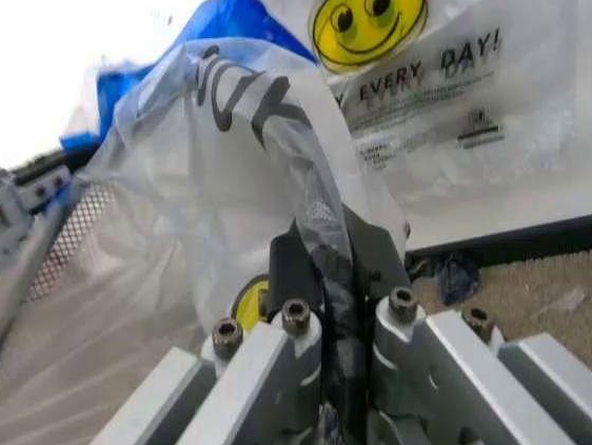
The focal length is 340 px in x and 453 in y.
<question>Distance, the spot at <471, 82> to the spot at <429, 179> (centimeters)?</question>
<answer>9.1</answer>
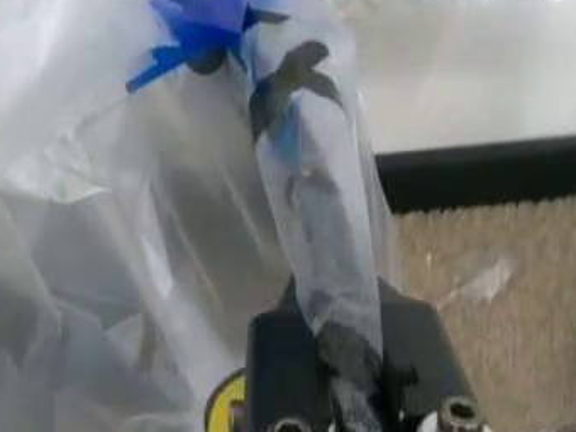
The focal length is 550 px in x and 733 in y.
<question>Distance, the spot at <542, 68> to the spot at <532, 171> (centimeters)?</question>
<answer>7.6</answer>
